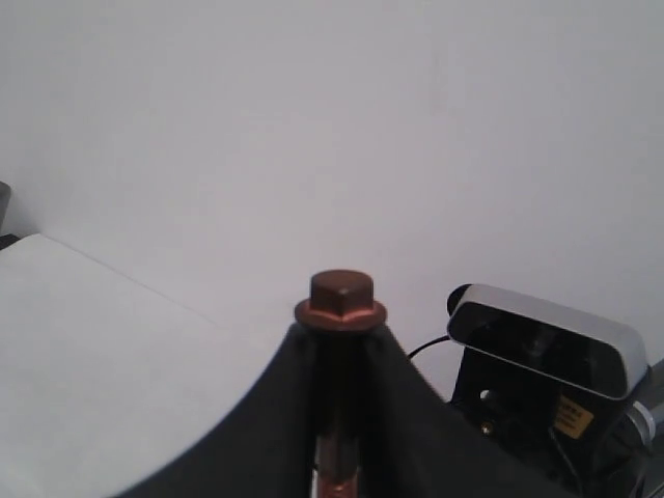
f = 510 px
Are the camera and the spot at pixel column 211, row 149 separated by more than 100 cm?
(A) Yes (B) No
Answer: (B) No
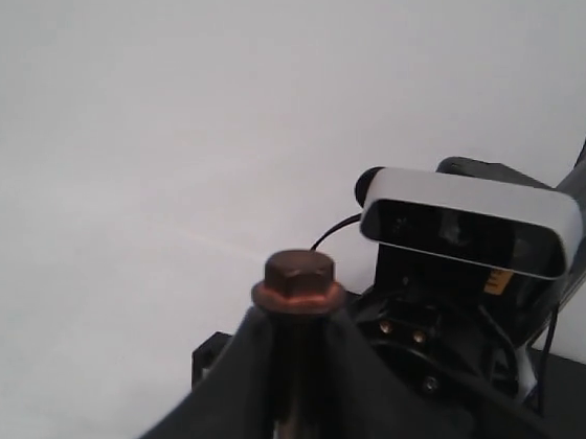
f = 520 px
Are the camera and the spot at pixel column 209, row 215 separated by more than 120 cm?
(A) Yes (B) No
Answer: (B) No
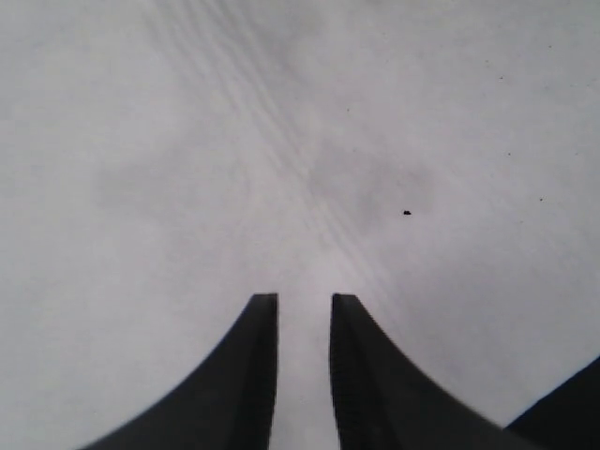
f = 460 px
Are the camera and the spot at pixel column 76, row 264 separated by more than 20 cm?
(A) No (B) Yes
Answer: (B) Yes
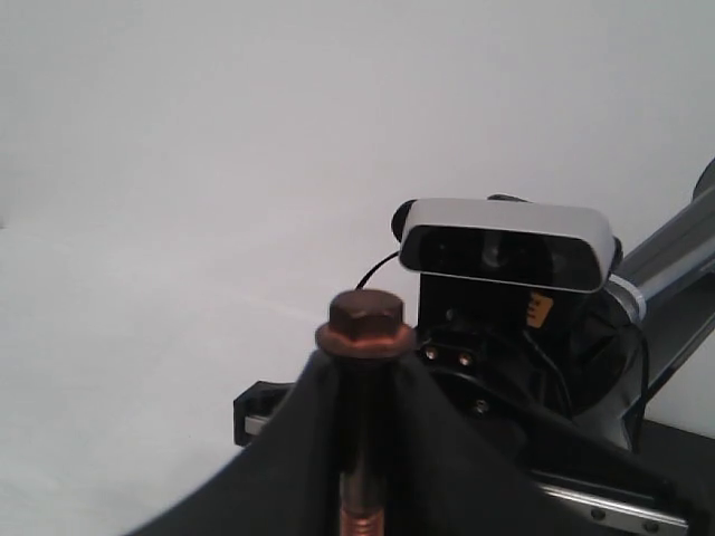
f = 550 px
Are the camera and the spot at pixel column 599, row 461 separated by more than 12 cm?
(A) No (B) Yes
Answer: (B) Yes
